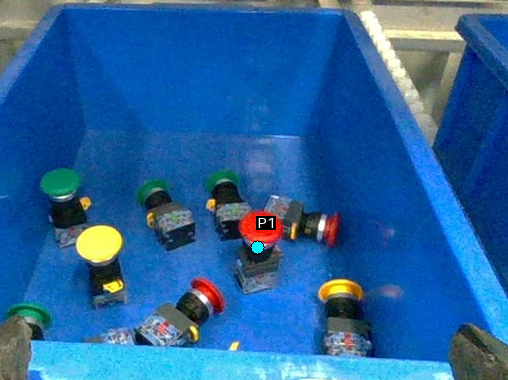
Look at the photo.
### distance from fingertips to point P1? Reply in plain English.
37.3 centimeters in a straight line.

